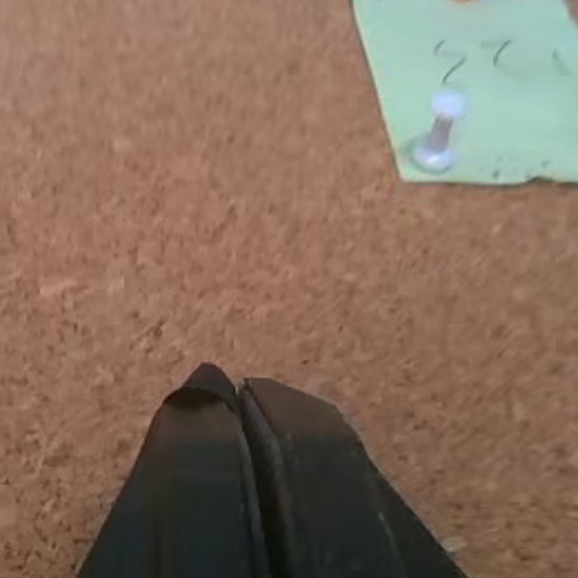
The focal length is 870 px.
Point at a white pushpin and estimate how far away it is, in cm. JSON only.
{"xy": [434, 152], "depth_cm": 15.2}
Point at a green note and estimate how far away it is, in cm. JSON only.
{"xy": [547, 112], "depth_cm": 16.5}
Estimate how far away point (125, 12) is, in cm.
17.9
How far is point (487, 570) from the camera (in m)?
0.102
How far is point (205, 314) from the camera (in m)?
0.126
